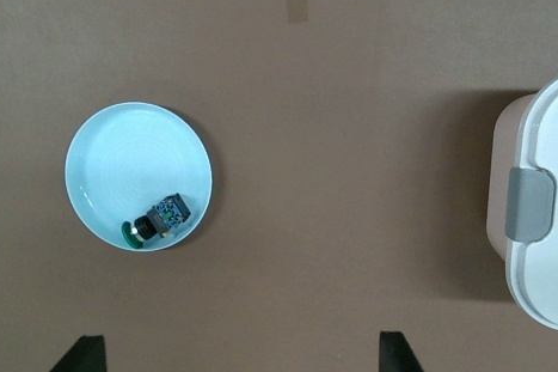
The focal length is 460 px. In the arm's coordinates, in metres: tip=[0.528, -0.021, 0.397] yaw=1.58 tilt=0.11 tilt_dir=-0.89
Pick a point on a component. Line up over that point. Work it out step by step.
Component: pixel (157, 218)
Going straight down, the gripper lands at: (296, 163)
Gap right in the image ≈ -0.168 m
Gap up in the image ≈ -0.058 m
Image right, in the arm's axes = (cos(yaw), sin(yaw)) = (cos(1.58), sin(1.58)) = (-0.009, 1.000)
Image up, in the arm's axes = (-sin(yaw), cos(yaw)) = (-1.000, -0.009)
Move = gap right × image right + gap up × image up = -0.168 × (-0.009, 1.000) + (-0.058) × (-1.000, -0.009) = (0.060, -0.167) m
New position = tip + move = (0.528, -0.021) + (0.060, -0.167) = (0.588, -0.188) m
Distance to move = √(0.060² + (-0.167)²) = 0.177 m
Already lined up (within 0.02 m)? 0.177 ≥ 0.02, so no
